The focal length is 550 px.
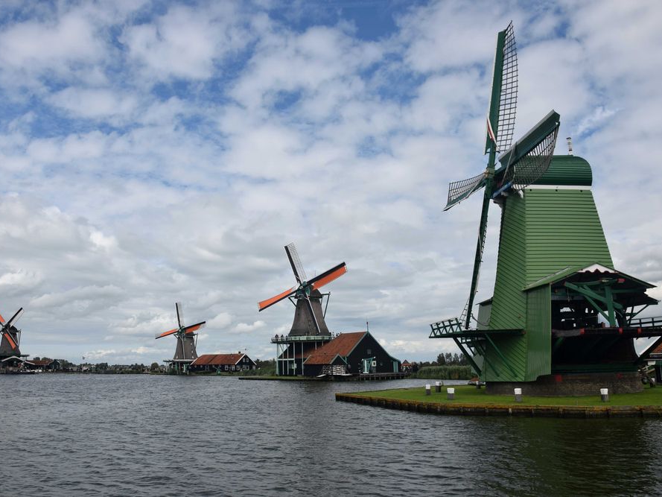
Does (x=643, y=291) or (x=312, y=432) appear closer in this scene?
(x=312, y=432)

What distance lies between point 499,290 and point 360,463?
60.9 ft

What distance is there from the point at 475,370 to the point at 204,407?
19239 mm

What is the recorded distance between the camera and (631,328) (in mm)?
27753

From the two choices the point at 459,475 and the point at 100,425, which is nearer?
the point at 459,475

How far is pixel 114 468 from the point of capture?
18663mm

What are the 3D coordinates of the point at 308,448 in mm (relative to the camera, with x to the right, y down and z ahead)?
(-865, 7724, 21109)

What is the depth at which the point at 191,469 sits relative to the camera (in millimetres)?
18272

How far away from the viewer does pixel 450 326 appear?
3308 cm

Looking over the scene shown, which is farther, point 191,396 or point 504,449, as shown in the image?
point 191,396

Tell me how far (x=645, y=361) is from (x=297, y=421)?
23119mm

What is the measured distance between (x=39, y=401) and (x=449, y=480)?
134 feet

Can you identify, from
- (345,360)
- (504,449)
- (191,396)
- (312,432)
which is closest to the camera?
(504,449)

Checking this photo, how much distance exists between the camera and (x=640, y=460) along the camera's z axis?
1648 cm

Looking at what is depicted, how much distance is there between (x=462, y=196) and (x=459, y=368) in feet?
139

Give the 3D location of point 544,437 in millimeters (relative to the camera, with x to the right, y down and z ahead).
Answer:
(7883, 6986, 20417)

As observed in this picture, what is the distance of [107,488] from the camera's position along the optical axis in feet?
52.3

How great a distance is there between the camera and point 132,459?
20.1 meters

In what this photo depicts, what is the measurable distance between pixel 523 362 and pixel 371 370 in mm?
47626

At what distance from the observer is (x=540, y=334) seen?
2931cm

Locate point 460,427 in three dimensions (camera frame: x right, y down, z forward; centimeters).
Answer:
(564, 780, 2404)

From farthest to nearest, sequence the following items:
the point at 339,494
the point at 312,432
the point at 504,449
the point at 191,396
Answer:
the point at 191,396, the point at 312,432, the point at 504,449, the point at 339,494

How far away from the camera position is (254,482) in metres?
16.2
